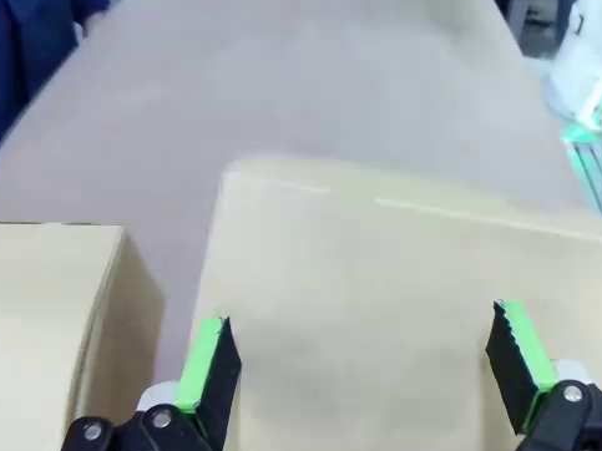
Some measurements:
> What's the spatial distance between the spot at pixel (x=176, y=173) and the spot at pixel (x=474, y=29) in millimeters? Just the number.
439
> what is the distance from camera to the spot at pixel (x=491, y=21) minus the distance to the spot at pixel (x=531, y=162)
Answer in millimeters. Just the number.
177
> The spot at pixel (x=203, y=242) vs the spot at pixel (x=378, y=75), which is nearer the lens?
spot at pixel (x=203, y=242)
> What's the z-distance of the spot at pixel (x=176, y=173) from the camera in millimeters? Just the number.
382
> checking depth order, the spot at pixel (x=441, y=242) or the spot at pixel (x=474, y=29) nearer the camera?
spot at pixel (x=441, y=242)
